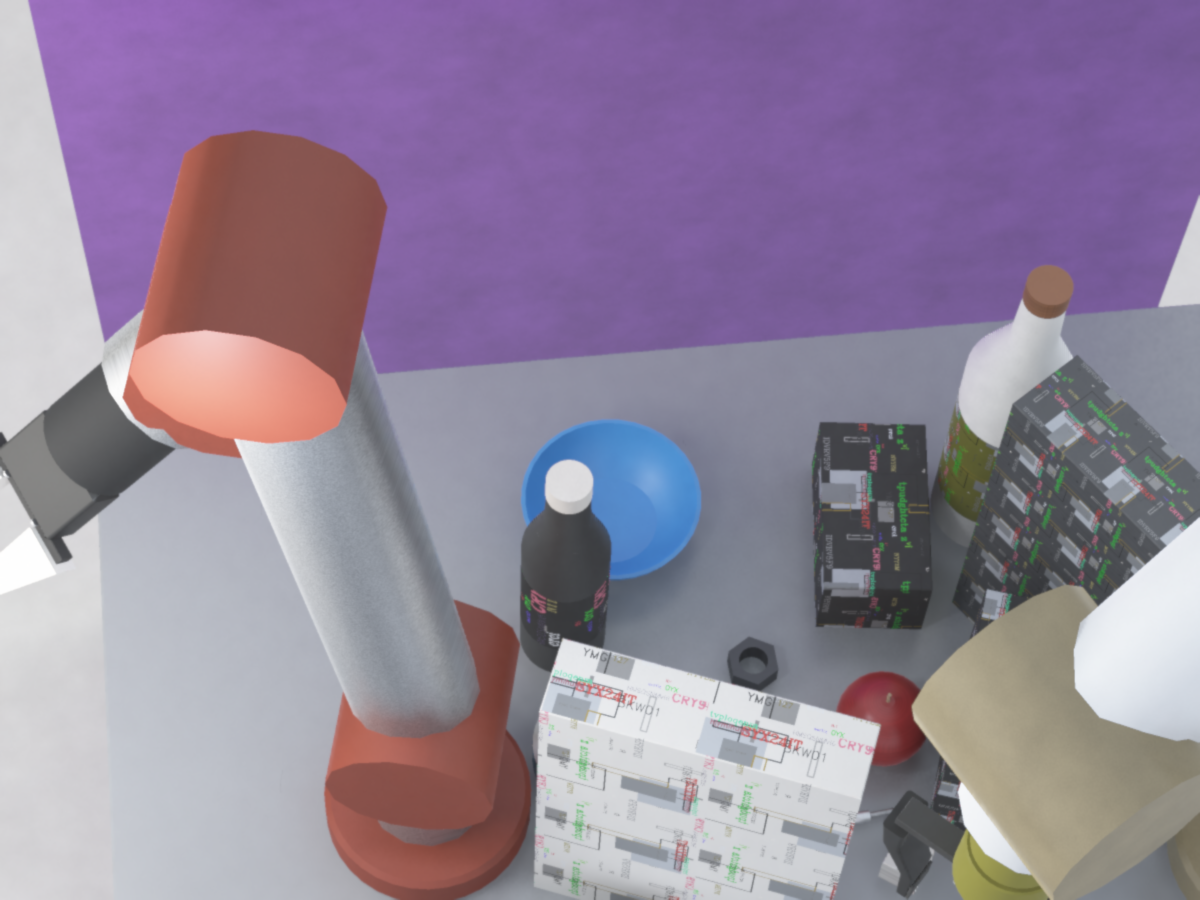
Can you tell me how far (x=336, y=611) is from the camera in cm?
170.4

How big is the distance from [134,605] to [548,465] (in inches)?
12.14

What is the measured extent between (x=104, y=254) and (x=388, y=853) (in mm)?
607

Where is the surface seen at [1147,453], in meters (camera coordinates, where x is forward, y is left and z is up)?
(1.877, -0.340, -0.002)

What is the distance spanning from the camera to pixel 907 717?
6.690 ft

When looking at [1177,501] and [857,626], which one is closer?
[1177,501]

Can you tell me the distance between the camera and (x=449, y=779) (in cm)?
185.4

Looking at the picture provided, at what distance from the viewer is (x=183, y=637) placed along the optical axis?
6.931ft

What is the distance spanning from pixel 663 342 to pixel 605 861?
72.8cm

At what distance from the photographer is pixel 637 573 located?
2.105 meters

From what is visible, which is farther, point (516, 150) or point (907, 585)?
point (516, 150)

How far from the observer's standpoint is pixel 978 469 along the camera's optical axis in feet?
6.787

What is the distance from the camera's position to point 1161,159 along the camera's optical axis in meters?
2.421

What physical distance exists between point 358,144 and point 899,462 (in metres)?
0.483

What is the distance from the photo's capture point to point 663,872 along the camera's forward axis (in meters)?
1.942

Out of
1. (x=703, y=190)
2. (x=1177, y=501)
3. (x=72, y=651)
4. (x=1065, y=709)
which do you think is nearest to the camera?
(x=1065, y=709)

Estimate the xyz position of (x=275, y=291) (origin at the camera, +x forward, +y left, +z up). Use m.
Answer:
(1.425, 0.153, 0.075)
